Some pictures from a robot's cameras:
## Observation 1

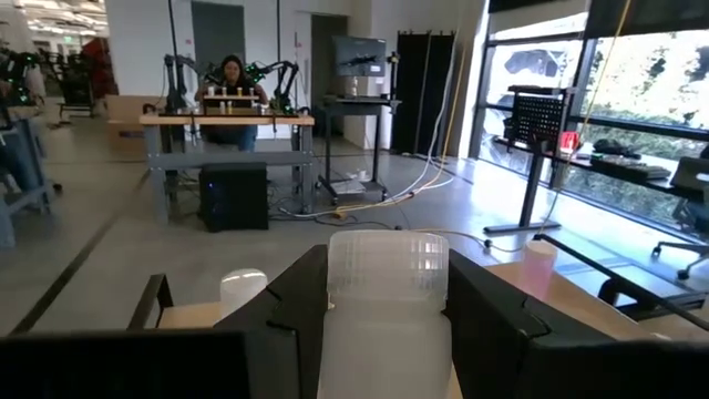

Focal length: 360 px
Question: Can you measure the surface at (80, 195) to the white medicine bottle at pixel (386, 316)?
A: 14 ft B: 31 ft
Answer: A

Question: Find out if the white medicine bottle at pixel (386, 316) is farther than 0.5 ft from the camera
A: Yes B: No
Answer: B

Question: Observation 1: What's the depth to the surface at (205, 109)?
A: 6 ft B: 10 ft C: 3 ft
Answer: B

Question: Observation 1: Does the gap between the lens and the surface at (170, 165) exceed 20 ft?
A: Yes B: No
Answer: B

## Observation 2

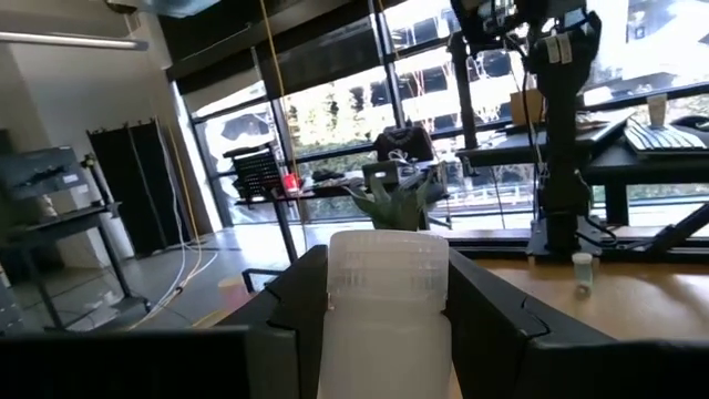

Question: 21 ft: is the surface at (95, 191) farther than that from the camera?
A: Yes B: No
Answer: B

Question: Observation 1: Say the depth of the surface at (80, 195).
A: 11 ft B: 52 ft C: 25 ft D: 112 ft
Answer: A

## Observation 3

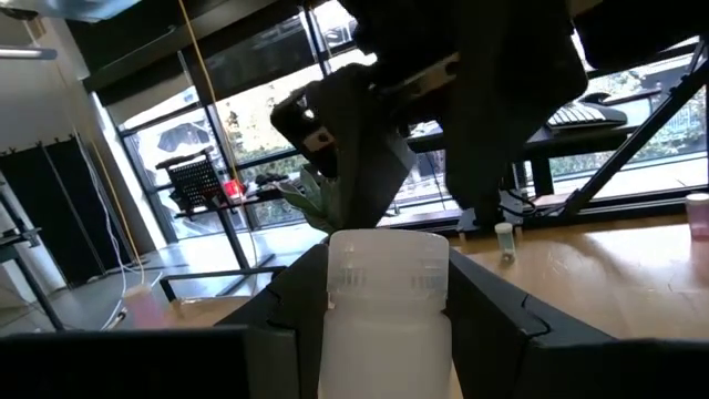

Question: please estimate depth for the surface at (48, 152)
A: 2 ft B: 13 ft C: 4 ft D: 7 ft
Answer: B

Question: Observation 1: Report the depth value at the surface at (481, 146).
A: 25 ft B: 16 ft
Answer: B

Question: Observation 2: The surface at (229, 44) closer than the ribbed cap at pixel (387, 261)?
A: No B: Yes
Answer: A

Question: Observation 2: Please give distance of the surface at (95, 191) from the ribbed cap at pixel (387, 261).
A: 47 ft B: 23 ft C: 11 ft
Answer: C

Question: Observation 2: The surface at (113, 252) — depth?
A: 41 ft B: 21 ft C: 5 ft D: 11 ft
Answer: D

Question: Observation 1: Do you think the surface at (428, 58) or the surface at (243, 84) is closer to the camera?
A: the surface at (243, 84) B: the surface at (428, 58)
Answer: A

